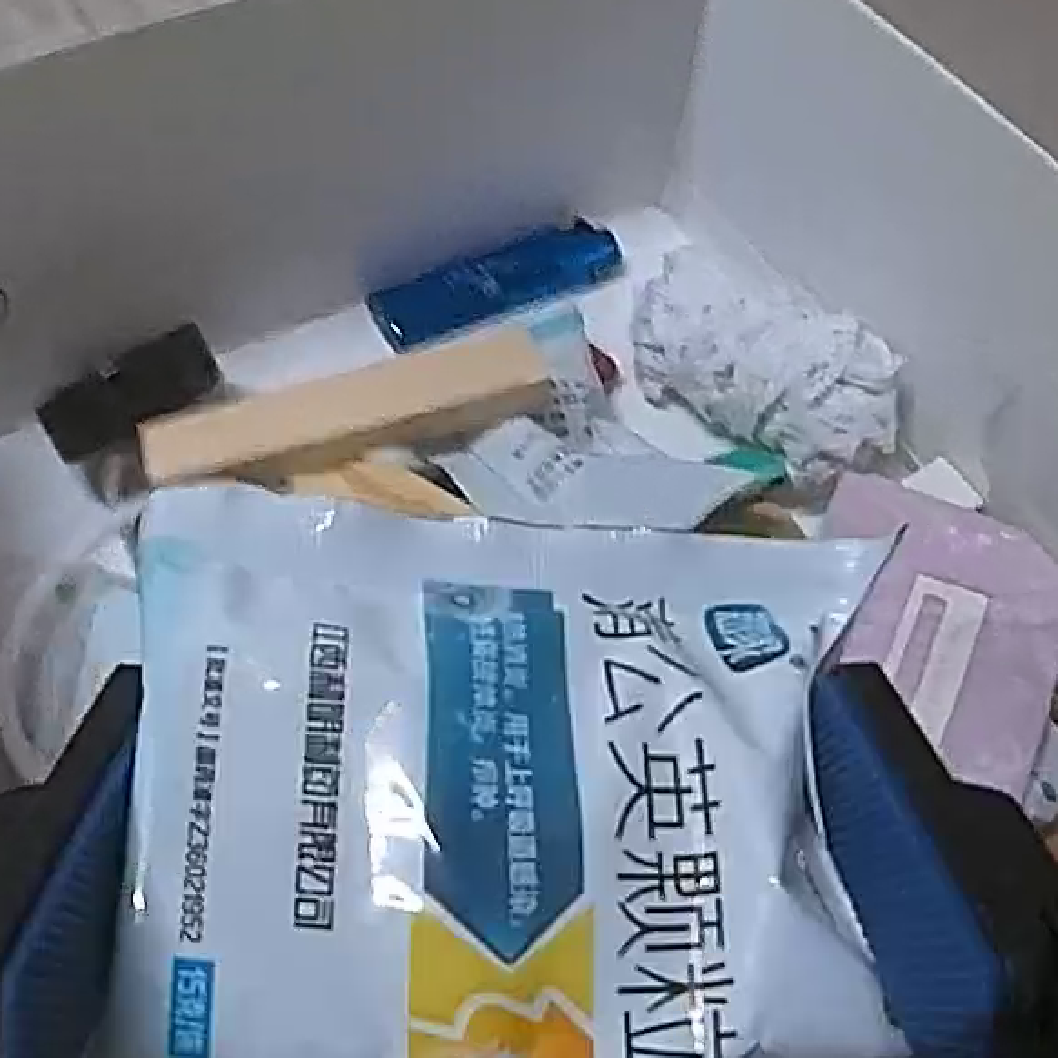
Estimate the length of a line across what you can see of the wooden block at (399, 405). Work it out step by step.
Real size ~ 10.1 cm
Edges: (139, 474), (552, 365)
Size in pixels = sqrt((552 - 139)**2 + (474 - 365)**2) = 427 px
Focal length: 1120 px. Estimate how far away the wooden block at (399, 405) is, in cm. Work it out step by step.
Depth = focal length * real size / size in pixels = 1120 * 10.1 / 427 = 26.5 cm
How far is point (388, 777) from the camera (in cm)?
10.2
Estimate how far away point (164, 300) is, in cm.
29.7
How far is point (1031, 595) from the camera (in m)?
0.237
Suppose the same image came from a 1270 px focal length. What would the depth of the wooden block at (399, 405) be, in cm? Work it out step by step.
Depth = focal length * real size / size in pixels = 1270 * 10.1 / 427 = 30.0 cm
